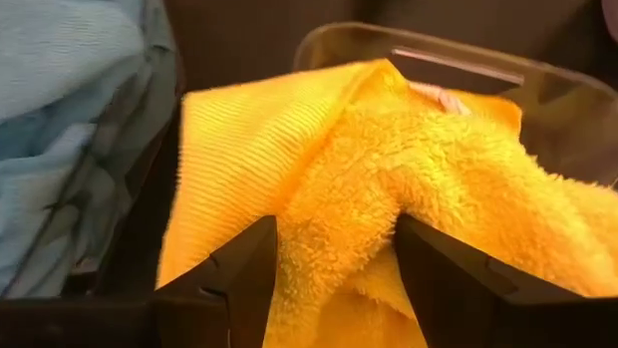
pixel [438, 272] observed depth: 7.7 cm
distance pixel [446, 140] to the yellow towel at [385, 163]: 2.3 cm
pixel [291, 295] distance from pixel [417, 224]: 4.4 cm
the yellow towel at [385, 163] depth from viewpoint: 10.5 cm
pixel [195, 233] distance from lens: 10.1 cm
depth at pixel [446, 140]: 10.8 cm
